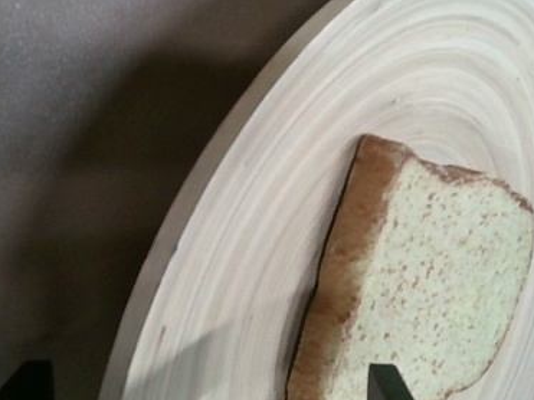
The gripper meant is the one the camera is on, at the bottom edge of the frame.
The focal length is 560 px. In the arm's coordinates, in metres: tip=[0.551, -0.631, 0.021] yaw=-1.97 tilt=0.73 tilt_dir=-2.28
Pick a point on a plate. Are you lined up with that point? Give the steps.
Plate: pixel (452, 52)
Spot straight below the gripper: (209, 398)
Error right in the picture ≈ 0.112 m
Error up in the picture ≈ 0.094 m
Picture right, in the arm's axes = (cos(yaw), sin(yaw)) = (cos(-1.97), sin(-1.97)) = (-0.389, -0.921)
Picture up, in the arm's axes = (-sin(yaw), cos(yaw)) = (0.921, -0.389)
Move = error right * picture right + error up * picture up = 0.112 * (-0.389, -0.921) + 0.094 * (0.921, -0.389) = (0.043, -0.140) m
New position = tip + move = (0.551, -0.631) + (0.043, -0.140) = (0.594, -0.771) m
Distance to move = sqrt(0.043^2 + (-0.140)^2) = 0.146 m
Lined up (within 0.02 m)? 0.146 >= 0.02, so no
